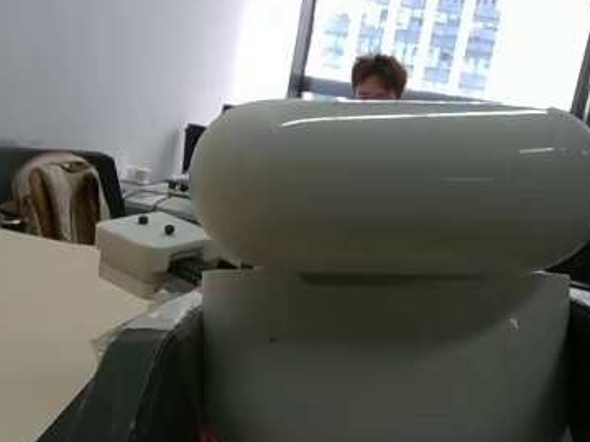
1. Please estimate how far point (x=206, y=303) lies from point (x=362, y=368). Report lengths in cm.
2.4
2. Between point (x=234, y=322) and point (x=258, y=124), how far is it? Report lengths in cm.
2.7
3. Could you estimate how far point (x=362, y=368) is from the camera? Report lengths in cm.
8.4
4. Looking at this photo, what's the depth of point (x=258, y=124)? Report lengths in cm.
8.0
